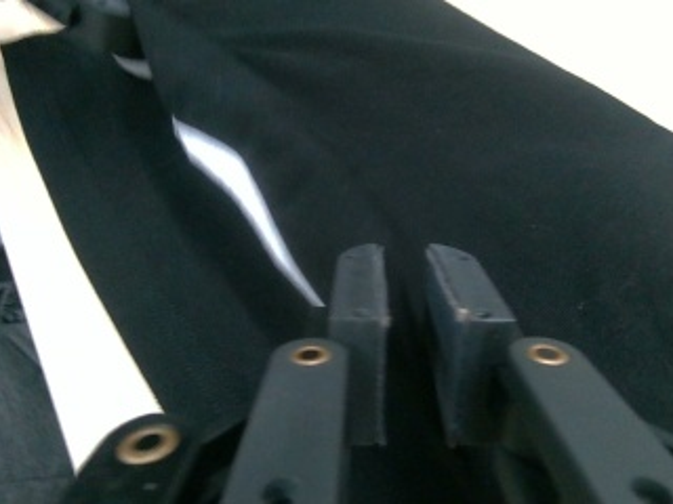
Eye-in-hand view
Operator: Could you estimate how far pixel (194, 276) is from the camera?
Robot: 17.7 centimeters
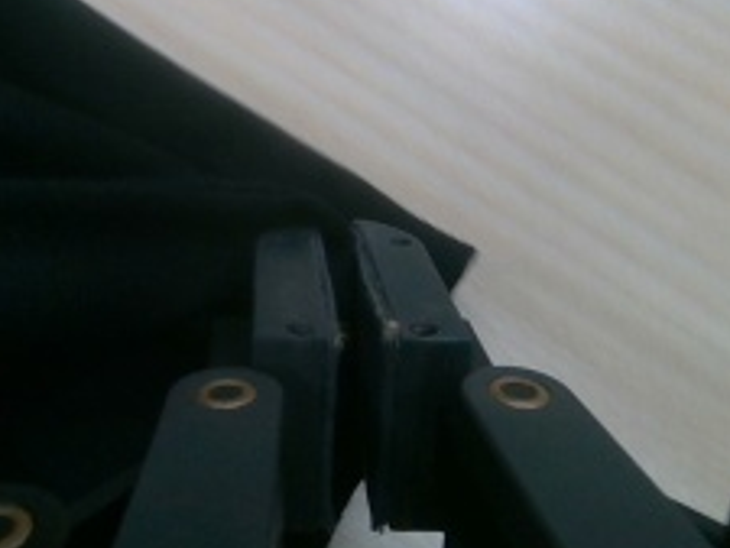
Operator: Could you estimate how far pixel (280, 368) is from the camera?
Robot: 7.7 centimeters
